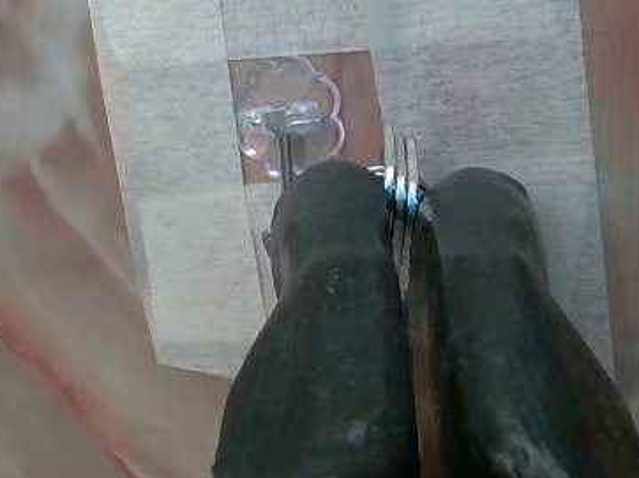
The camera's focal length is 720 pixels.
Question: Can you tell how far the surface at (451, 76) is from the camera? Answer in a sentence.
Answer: Relative to the camera, the surface at (451, 76) sits at a depth of 4.6 inches.

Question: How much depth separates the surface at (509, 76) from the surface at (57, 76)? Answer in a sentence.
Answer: From the camera, the surface at (57, 76) is more distant than the surface at (509, 76) by 2.0 inches.

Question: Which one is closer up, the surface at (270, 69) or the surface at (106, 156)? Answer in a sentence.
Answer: Comparing the surface at (270, 69) and the surface at (106, 156), the smaller distance from the camera belongs to the surface at (270, 69).

